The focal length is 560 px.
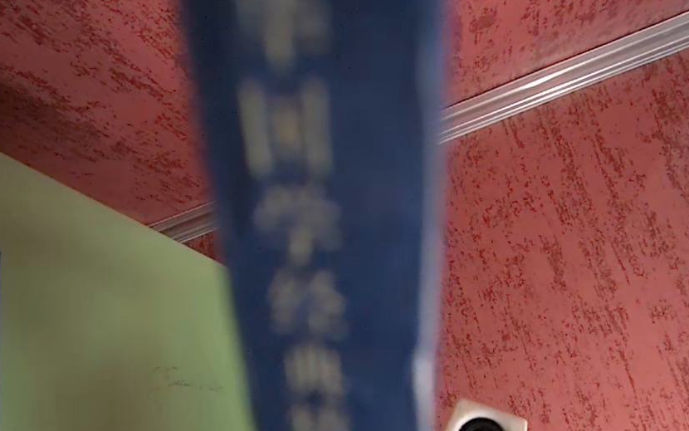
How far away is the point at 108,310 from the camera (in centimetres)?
31.2

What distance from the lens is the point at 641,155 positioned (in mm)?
779

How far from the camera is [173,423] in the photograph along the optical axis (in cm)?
33.1

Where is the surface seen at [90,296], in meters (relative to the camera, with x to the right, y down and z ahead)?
(-0.134, 0.042, 0.301)

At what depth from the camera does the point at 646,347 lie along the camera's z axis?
2.360ft

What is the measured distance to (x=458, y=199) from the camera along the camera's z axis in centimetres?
83.8

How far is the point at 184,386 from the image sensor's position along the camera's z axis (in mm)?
356

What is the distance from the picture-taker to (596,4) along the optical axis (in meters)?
0.686

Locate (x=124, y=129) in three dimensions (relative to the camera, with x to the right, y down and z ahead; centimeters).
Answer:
(-25.0, -8.7, 66.9)

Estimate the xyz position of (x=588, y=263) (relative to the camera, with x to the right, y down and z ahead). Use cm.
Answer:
(34.3, 6.6, 76.5)

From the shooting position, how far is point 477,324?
78.8 centimetres

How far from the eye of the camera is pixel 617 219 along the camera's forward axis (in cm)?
76.8
